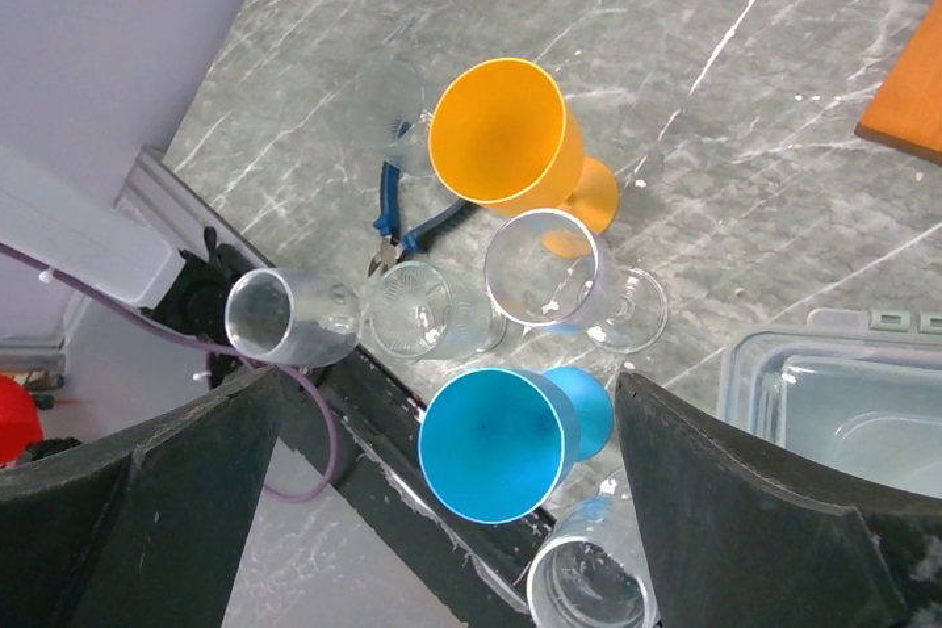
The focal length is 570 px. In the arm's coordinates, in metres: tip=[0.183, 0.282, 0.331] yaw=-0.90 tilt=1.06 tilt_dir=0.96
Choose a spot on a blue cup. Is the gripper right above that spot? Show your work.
Blue cup: at (513, 421)
Where the gripper would land: (650, 379)
Offset right in the image ~ -0.080 m
Offset up in the image ~ -0.028 m
Image right, in the arm's axes = (cos(yaw), sin(yaw)) = (cos(-0.90), sin(-0.90)) = (0.622, -0.783)
Image up, in the arm's axes = (-sin(yaw), cos(yaw)) = (0.783, 0.622)
Move = offset right * image right + offset up * image up = -0.080 * (0.622, -0.783) + (-0.028) * (0.783, 0.622) = (-0.072, 0.045) m
New position = tip + move = (0.183, 0.282) + (-0.072, 0.045) = (0.111, 0.327) m
Distance to move = sqrt((-0.072)**2 + 0.045**2) = 0.085 m
Lined up (within 0.02 m)? 0.085 >= 0.02, so no
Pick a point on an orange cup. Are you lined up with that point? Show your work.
Orange cup: at (509, 160)
Where the gripper would land: (650, 379)
Offset right in the image ~ -0.073 m
Offset up in the image ~ 0.148 m
Image right, in the arm's axes = (cos(yaw), sin(yaw)) = (cos(-0.90), sin(-0.90)) = (0.622, -0.783)
Image up, in the arm's axes = (-sin(yaw), cos(yaw)) = (0.783, 0.622)
Move = offset right * image right + offset up * image up = -0.073 * (0.622, -0.783) + 0.148 * (0.783, 0.622) = (0.070, 0.149) m
New position = tip + move = (0.183, 0.282) + (0.070, 0.149) = (0.253, 0.431) m
Distance to move = sqrt(0.070**2 + 0.149**2) = 0.165 m
Lined up (within 0.02 m)? 0.165 >= 0.02, so no
